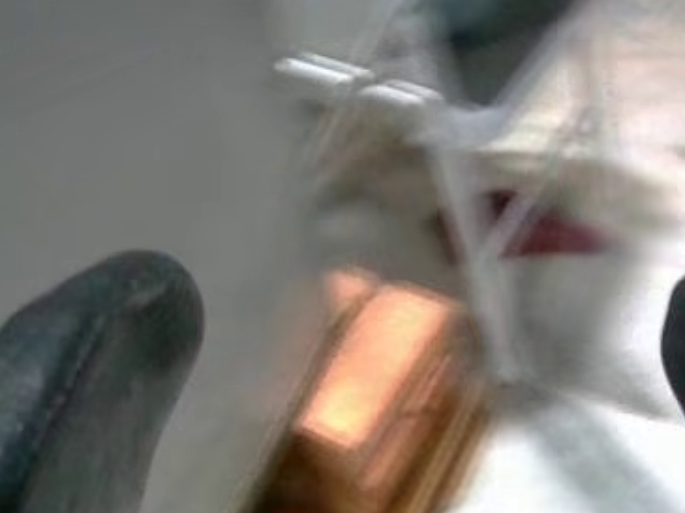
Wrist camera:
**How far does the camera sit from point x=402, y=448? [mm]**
Depth: 832 millimetres.

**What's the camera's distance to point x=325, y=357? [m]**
0.818 metres or so.

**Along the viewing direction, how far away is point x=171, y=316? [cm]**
Approximately 9.2 centimetres.

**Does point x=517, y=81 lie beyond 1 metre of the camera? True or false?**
False.

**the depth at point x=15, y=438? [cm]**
The depth is 6.2 centimetres.

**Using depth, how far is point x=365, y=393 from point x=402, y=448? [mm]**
Around 88 millimetres.

